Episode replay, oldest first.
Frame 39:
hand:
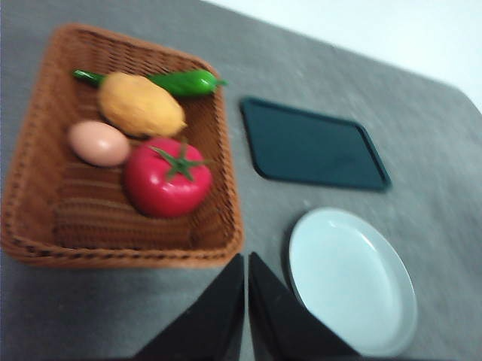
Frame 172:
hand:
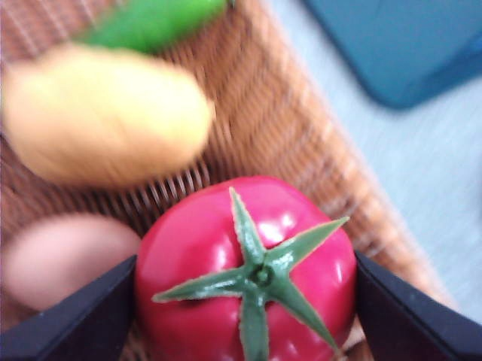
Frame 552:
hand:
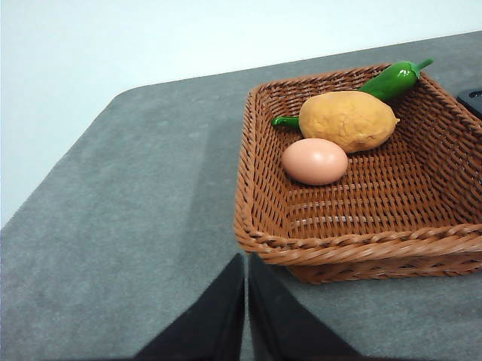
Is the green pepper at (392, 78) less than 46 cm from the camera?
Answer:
yes
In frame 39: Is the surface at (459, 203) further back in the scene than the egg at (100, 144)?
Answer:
yes
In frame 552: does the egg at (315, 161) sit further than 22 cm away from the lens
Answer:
yes
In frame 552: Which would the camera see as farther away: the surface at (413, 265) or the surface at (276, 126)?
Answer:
surface at (276, 126)
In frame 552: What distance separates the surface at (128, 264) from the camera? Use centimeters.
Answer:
29.3
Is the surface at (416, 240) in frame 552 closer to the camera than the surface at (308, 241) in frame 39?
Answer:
yes
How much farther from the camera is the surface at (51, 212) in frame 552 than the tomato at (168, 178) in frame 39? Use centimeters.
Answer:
6.8
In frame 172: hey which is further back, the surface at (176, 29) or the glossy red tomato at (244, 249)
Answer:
surface at (176, 29)
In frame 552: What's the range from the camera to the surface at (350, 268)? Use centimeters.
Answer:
22.1
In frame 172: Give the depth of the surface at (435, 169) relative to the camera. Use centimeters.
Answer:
23.1
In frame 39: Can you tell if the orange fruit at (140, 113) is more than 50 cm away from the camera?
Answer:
no
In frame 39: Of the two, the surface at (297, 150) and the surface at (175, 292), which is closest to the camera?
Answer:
surface at (175, 292)
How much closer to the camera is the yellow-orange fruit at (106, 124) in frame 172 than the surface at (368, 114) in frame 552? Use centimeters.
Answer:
17.1
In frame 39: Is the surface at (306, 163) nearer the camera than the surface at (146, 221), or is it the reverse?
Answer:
surface at (146, 221)
